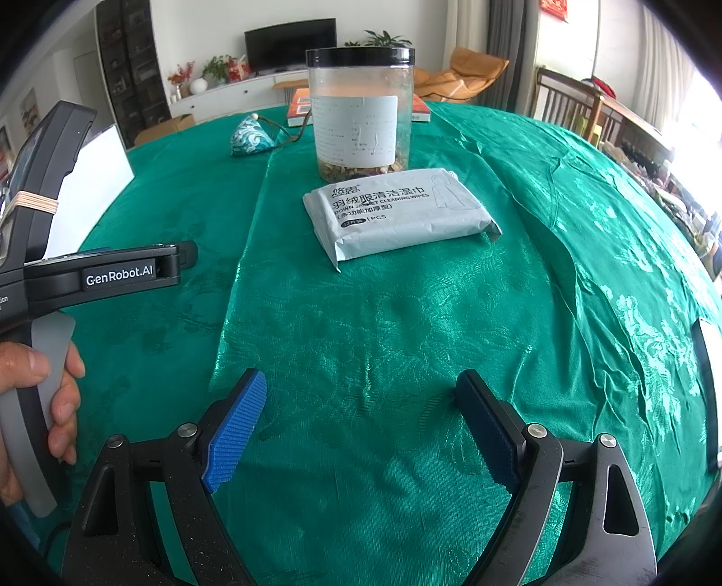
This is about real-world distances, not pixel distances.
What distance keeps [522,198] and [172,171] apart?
0.408 m

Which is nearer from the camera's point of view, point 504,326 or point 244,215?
point 504,326

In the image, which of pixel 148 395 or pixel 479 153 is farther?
pixel 479 153

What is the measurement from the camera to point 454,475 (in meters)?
0.090

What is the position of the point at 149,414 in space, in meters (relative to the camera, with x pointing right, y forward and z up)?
(-0.106, 0.104, -0.059)

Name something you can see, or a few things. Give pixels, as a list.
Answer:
- clear plastic jar (361, 113)

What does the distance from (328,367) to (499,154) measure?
31.3cm

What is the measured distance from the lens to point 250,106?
207.2 centimetres

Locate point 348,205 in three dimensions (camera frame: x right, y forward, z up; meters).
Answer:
(-0.006, 0.172, 0.060)

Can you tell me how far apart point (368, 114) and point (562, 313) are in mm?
180

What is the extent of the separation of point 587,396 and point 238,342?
18.5 cm

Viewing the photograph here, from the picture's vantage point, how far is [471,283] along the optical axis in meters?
0.150

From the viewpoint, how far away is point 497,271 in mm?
156

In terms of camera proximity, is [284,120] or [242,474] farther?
[284,120]

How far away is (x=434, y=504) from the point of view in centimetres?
8.3

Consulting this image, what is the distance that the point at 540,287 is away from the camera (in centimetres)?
14.7

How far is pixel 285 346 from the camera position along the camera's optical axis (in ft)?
0.426

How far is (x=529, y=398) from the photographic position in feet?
0.350
